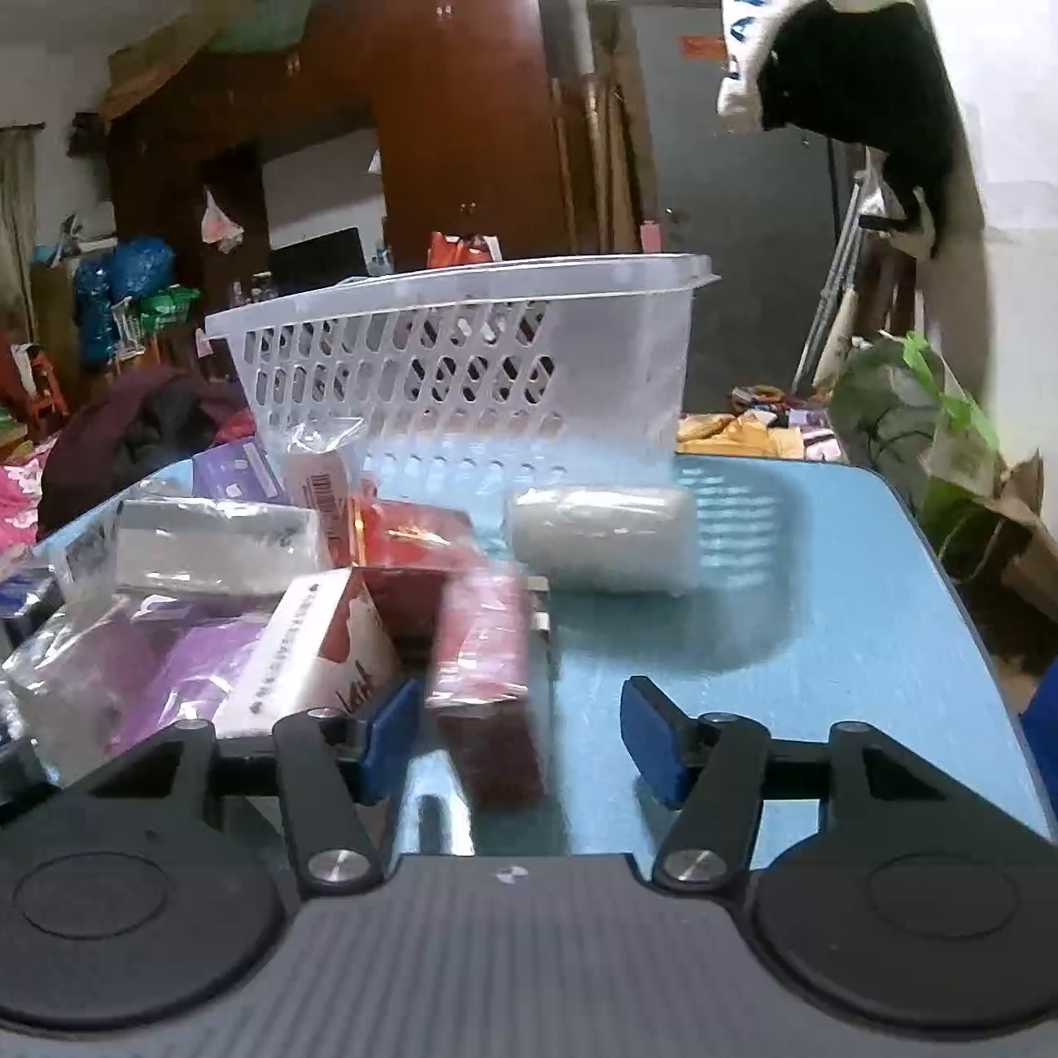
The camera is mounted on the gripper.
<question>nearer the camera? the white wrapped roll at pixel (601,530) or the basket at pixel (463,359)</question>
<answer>white wrapped roll</answer>
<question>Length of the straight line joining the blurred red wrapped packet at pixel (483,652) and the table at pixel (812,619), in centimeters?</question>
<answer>14.7</answer>
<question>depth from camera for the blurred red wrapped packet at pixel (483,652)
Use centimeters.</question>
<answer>13.4</answer>
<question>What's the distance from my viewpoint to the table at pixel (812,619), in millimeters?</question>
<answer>217</answer>
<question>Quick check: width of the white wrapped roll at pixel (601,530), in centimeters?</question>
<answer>4.0</answer>
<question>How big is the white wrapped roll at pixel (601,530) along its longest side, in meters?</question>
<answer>0.070</answer>
